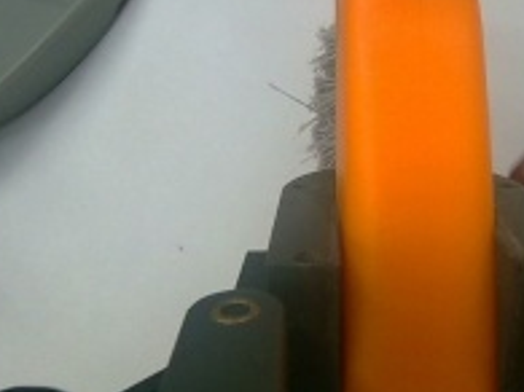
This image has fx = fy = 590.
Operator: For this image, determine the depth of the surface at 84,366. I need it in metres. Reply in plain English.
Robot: The surface at 84,366 appears at a camera distance of 0.241 m.
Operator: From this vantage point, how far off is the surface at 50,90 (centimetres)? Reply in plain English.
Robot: The surface at 50,90 has a depth from the camera of 30.9 cm.
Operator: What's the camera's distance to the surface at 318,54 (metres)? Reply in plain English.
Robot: The camera is separated from the surface at 318,54 by 0.240 m.
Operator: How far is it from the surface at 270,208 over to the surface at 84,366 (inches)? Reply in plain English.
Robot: Measured point to point, the surface at 270,208 and the surface at 84,366 are 3.8 in apart.
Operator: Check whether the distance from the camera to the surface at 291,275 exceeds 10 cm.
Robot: No.
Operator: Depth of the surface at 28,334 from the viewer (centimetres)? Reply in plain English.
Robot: Seen from the camera, the surface at 28,334 lies at a depth of 26.1 cm.
